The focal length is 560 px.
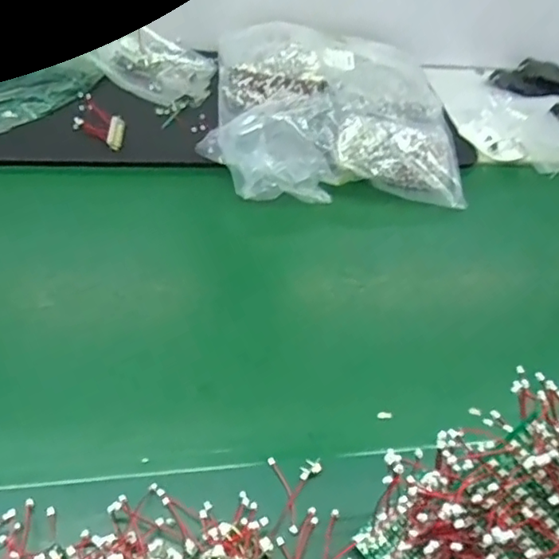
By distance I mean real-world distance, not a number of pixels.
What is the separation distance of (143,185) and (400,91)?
35.0 cm

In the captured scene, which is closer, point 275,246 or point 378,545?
point 378,545

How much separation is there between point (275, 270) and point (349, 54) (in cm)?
30.2

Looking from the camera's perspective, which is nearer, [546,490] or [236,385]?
[546,490]

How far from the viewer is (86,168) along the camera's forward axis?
680 mm

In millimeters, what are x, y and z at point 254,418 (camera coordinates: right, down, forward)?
(-35, 194, 786)

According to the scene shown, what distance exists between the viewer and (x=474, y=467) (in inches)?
14.14

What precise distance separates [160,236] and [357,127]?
0.906 ft

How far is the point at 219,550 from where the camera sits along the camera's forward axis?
34.4 centimetres

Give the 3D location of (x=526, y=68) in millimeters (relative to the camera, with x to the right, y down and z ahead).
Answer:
(409, -350, 922)

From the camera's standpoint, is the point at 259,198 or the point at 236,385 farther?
the point at 236,385

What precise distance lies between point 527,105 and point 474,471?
0.66 metres

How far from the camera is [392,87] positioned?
728mm

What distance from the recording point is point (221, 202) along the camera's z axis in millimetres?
679

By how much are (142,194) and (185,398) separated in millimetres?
271

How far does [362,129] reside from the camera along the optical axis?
0.68 metres

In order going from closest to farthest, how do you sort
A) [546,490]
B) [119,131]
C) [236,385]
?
[546,490] → [119,131] → [236,385]

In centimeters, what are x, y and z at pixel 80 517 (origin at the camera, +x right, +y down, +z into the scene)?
(-13.4, 15.9, 38.0)

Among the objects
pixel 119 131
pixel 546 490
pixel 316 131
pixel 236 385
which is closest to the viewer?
pixel 546 490

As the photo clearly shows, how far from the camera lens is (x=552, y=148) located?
0.72m

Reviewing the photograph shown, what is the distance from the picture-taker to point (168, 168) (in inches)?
26.64

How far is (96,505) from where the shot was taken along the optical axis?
0.39m

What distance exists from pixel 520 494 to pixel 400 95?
53.2 centimetres
